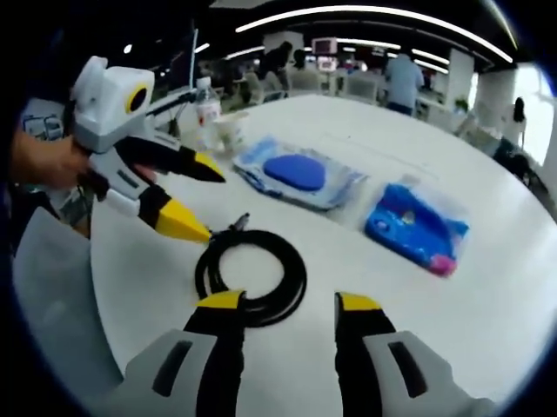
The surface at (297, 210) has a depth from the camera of 24 centimeters.
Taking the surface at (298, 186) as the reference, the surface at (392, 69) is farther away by 125 centimeters.
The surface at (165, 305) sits 15 centimeters from the camera.
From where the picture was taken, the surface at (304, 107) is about 67 centimeters away.
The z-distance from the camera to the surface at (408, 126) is 53 centimeters.
